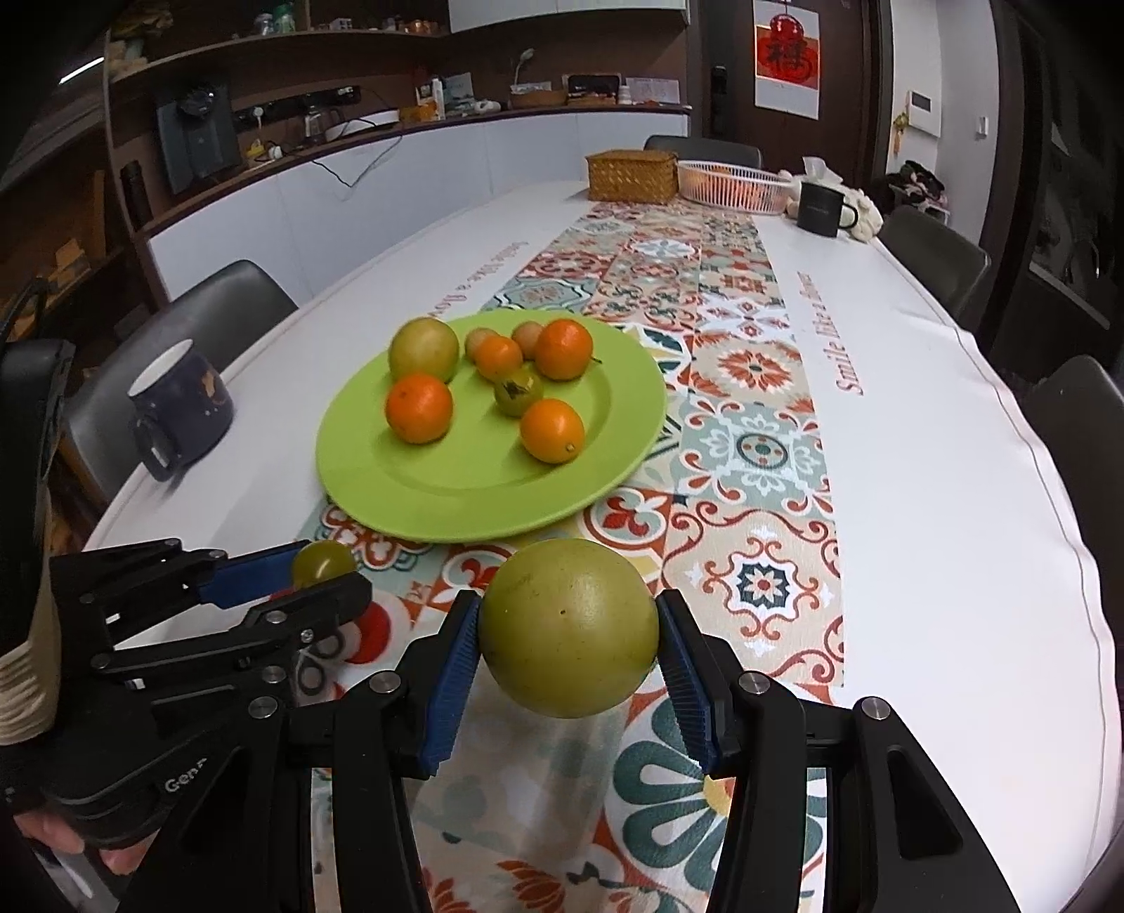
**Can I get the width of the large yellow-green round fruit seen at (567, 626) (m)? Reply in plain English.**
Width-wise, the large yellow-green round fruit seen at (567, 626) comes in at 0.045 meters.

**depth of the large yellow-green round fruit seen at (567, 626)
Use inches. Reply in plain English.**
The large yellow-green round fruit seen at (567, 626) is at a depth of 3.6 inches.

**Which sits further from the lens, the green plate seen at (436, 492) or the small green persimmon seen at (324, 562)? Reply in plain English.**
In this photo, of the small green persimmon seen at (324, 562) and the green plate seen at (436, 492), the more distant one is the green plate.

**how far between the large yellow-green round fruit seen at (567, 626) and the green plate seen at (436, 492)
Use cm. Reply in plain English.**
The distance separating the large yellow-green round fruit seen at (567, 626) and the green plate seen at (436, 492) is roughly 14.1 centimeters.

